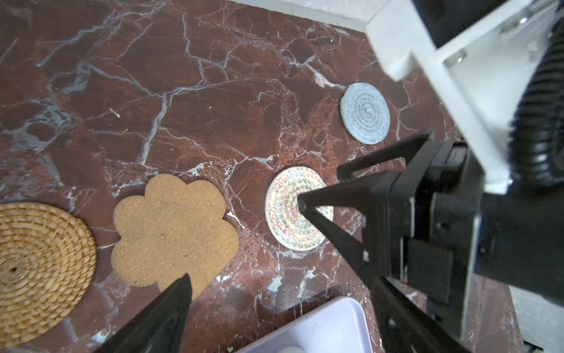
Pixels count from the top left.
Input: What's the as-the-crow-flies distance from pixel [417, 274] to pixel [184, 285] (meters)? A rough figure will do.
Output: 0.10
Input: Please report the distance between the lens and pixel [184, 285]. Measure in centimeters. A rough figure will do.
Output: 9
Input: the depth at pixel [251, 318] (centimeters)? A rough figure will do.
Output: 23
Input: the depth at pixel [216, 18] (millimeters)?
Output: 270
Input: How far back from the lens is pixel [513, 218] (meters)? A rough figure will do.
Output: 0.08
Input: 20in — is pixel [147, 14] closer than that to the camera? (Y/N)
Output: Y
